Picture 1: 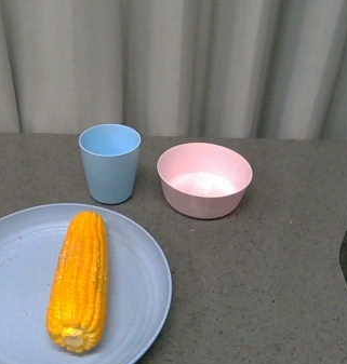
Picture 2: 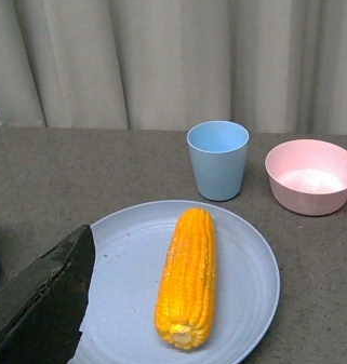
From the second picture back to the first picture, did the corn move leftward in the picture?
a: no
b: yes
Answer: b
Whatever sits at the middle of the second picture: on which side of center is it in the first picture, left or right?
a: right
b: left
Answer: b
